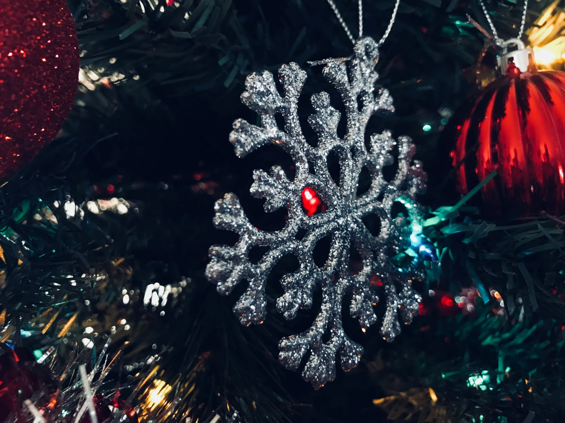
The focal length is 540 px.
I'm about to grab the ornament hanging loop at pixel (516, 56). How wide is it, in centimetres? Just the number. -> 1.1
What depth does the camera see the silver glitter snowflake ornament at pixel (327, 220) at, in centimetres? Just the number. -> 15.6
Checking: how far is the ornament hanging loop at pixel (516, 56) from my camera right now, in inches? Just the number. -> 6.8
